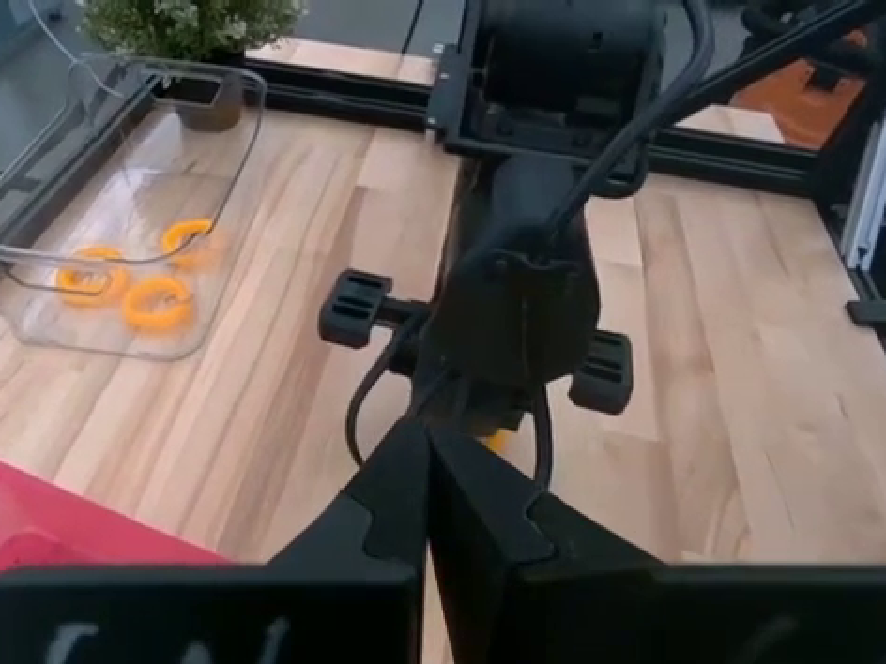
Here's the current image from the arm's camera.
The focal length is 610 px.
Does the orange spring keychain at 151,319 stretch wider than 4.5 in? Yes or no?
no
